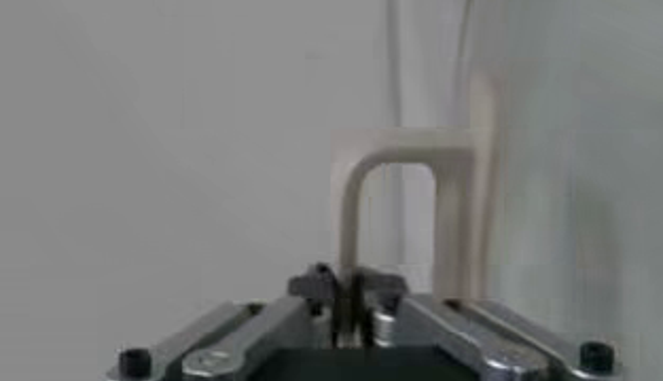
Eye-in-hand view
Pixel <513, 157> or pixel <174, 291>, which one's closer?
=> Pixel <513, 157>
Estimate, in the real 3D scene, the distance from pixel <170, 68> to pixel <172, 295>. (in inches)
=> 8.1 inches
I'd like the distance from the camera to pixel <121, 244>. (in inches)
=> 24.7 inches
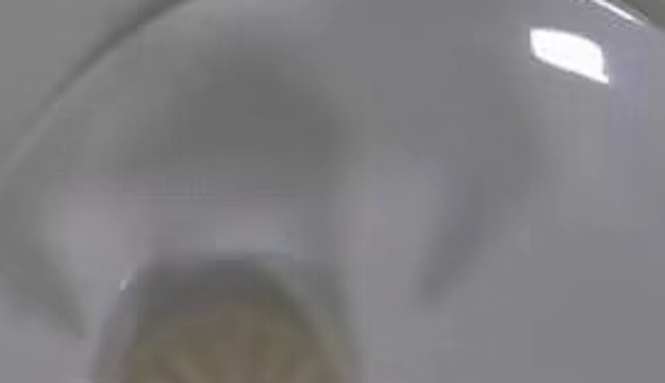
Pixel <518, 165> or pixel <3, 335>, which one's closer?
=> Pixel <3, 335>
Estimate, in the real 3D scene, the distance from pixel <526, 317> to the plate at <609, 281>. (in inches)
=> 1.3 inches
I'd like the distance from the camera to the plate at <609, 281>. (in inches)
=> 11.8 inches
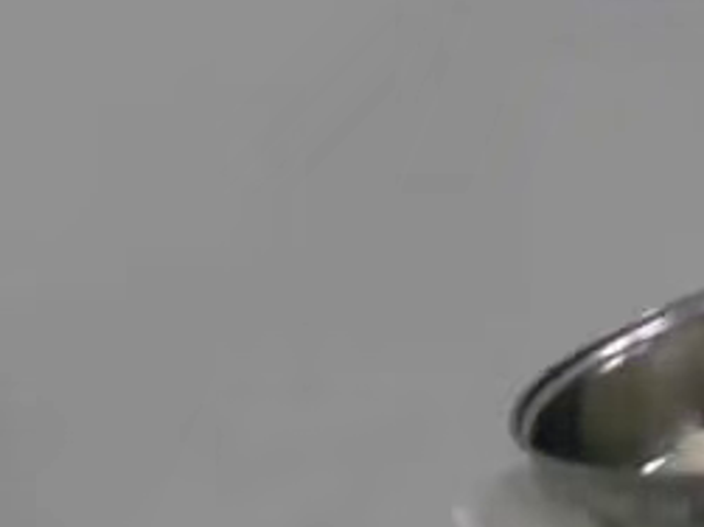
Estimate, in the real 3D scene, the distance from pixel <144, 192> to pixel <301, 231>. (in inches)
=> 4.6 inches
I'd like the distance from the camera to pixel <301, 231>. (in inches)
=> 26.7 inches
